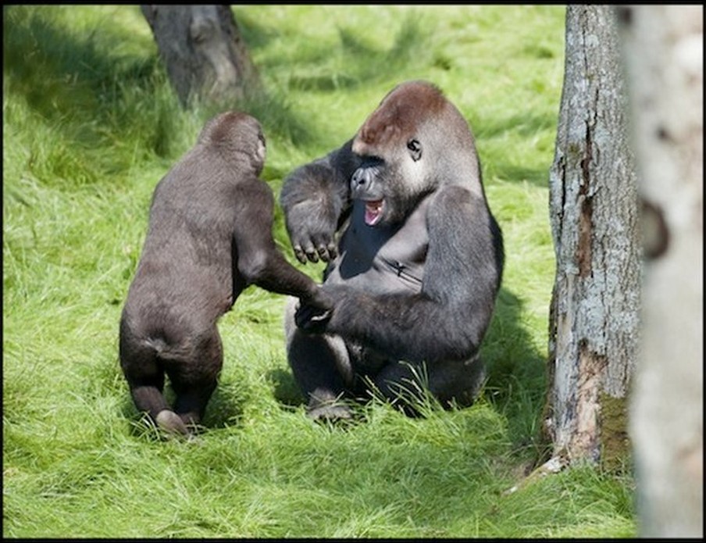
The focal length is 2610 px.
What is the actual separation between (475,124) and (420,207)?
250 inches

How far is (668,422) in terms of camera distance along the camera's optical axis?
4.12m

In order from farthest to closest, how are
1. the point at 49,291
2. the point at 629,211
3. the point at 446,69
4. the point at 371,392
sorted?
the point at 446,69 > the point at 49,291 > the point at 371,392 > the point at 629,211

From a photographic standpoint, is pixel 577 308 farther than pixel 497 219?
No

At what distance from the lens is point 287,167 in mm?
13891

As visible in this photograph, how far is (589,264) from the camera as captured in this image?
24.9 ft

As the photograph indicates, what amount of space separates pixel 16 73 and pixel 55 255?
228 cm

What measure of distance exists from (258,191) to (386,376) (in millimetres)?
917

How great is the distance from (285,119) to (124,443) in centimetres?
631

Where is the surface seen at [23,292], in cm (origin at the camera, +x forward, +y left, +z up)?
(1180, 149, -10)

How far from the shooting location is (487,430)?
8875mm

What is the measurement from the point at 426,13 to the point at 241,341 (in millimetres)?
9546

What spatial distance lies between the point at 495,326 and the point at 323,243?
61.0 inches

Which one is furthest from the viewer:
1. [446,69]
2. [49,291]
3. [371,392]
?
[446,69]

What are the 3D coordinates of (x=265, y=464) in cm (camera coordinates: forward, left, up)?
(845, 28, -62)

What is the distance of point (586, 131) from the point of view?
752 cm

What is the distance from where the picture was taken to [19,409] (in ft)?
31.4

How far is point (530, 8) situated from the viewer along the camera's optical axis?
799 inches

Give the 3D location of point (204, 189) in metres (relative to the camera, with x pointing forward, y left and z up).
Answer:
(9.10, 0.52, 0.29)

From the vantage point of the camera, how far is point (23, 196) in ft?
42.9

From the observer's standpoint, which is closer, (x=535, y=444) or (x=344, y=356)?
(x=535, y=444)

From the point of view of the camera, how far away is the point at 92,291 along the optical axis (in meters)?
11.8

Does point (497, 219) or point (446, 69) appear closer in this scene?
point (497, 219)
